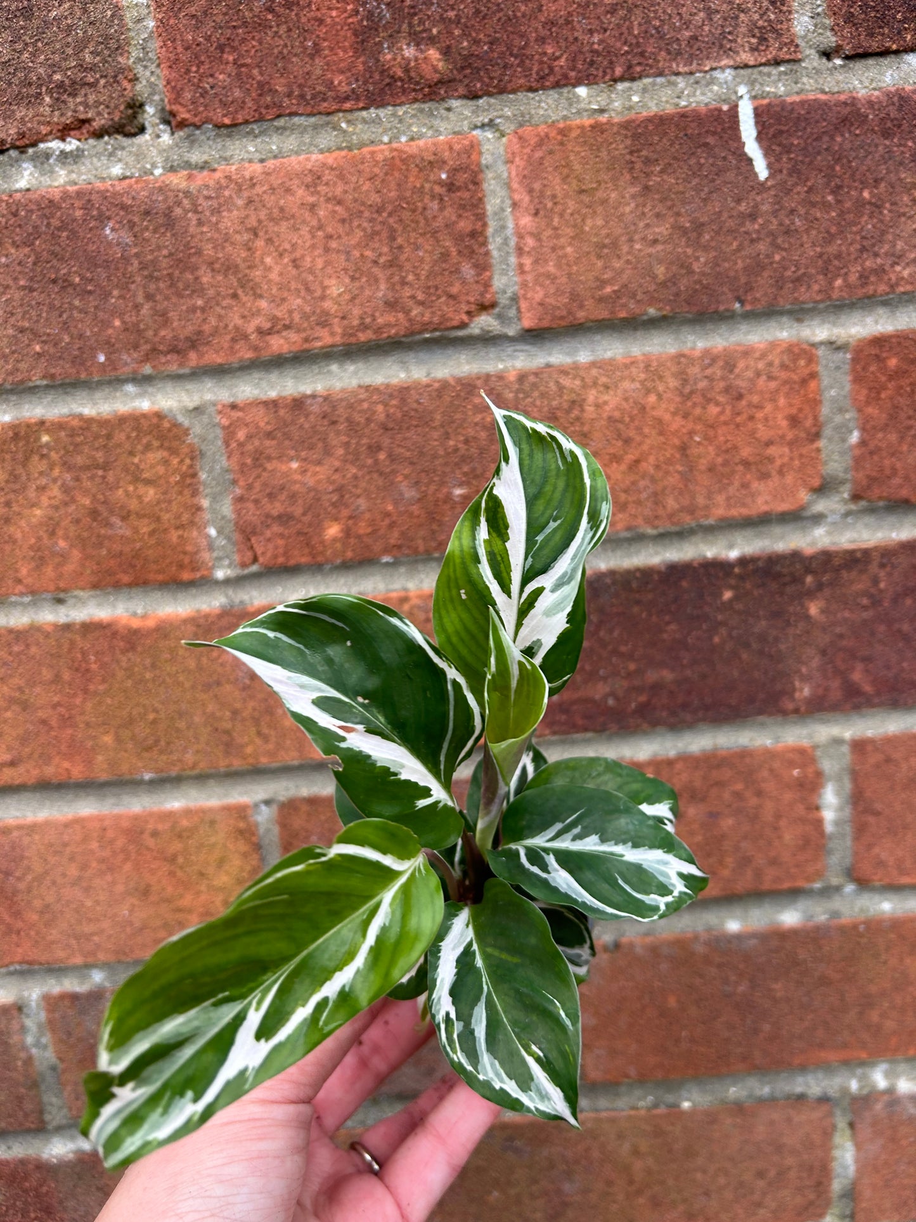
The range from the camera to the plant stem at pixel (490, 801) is 28.9cm.
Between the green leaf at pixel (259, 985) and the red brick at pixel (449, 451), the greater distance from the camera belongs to the red brick.
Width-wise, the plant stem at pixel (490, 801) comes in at 0.7cm.
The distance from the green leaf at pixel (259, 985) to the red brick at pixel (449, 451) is 21.1cm.
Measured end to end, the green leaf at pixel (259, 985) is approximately 9.5cm.
